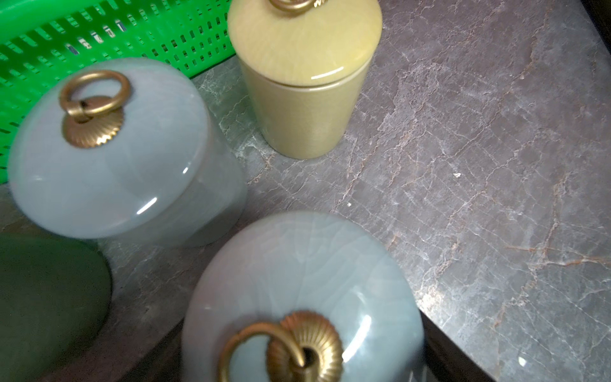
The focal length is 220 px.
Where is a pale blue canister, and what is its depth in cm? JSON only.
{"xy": [297, 280], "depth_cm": 6.6}
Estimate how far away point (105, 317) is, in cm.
14.7
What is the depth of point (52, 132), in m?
0.082
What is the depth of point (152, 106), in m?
0.087
